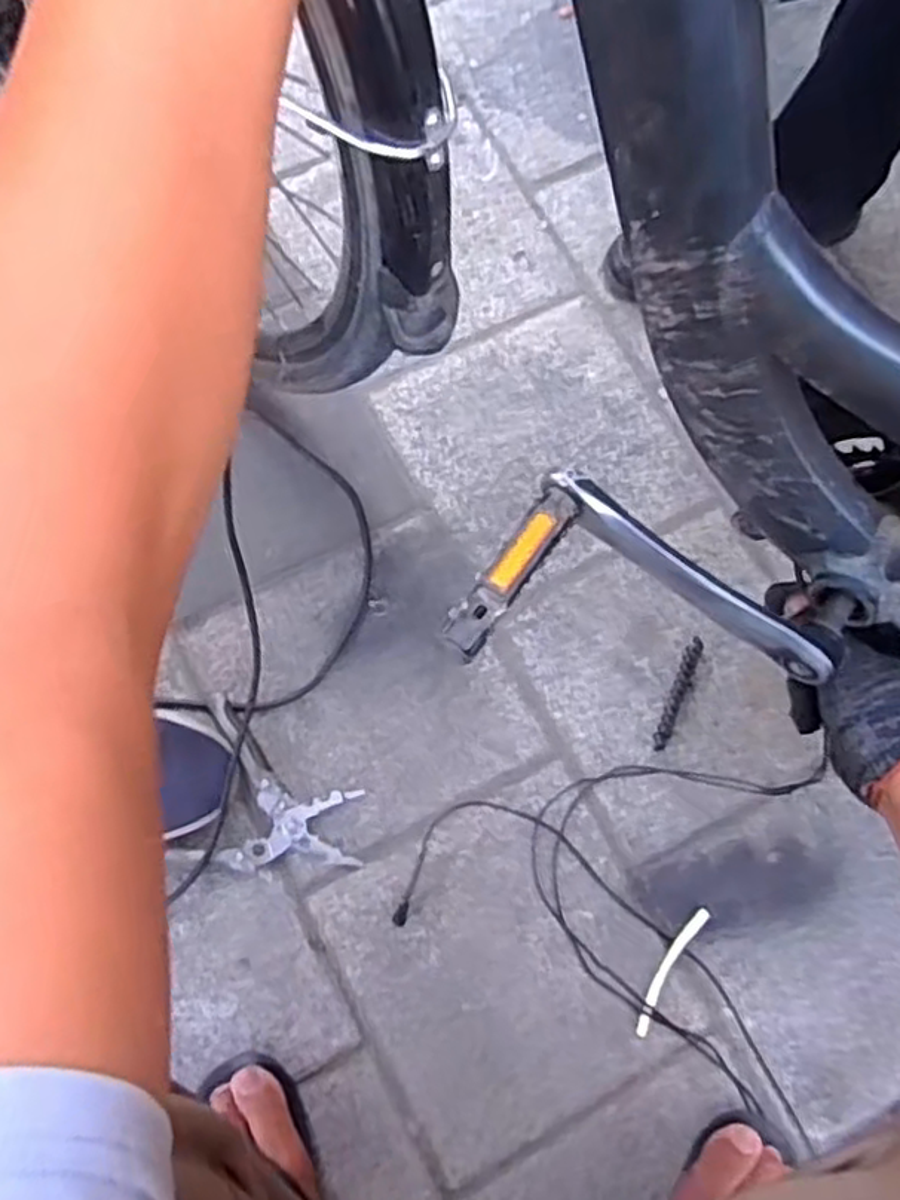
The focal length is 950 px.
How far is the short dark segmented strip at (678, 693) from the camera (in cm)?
84.5
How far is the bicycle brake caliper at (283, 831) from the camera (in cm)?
79.4
